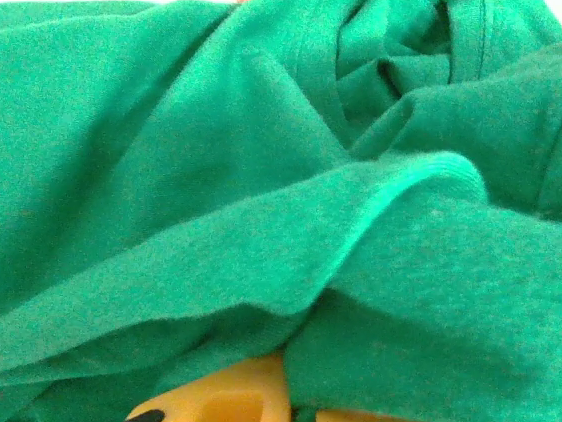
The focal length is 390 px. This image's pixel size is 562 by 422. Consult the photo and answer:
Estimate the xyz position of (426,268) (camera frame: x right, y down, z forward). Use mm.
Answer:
(23, 9, 61)

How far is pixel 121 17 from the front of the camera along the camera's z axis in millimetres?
142

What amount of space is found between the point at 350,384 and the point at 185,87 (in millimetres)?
121

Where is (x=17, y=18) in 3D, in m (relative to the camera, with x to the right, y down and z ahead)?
(-0.105, -0.076, 0.159)

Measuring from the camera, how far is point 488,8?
0.203 m

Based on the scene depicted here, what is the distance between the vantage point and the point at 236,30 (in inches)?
6.48

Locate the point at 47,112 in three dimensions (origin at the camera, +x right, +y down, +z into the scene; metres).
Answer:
(-0.076, -0.032, 0.129)

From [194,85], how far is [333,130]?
0.203 feet

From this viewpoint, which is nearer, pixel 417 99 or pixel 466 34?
pixel 417 99

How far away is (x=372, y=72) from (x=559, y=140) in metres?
0.111

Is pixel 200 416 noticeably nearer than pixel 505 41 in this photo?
Yes

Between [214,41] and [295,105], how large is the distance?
42 millimetres

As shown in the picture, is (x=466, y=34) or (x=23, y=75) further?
(x=466, y=34)

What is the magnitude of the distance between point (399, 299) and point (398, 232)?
1.1 cm

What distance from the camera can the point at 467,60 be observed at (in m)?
0.202

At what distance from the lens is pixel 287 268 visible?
66 mm

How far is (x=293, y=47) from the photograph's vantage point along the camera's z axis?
187 millimetres

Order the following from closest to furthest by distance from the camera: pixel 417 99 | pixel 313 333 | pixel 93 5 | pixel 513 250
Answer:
pixel 513 250, pixel 313 333, pixel 417 99, pixel 93 5

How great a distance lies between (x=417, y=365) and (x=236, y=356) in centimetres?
4.6

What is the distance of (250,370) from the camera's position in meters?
0.076

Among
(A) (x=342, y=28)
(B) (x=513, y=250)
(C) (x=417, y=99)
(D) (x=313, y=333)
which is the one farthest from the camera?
(A) (x=342, y=28)

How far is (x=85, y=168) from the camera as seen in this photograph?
0.137 m

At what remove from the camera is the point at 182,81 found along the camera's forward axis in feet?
0.489
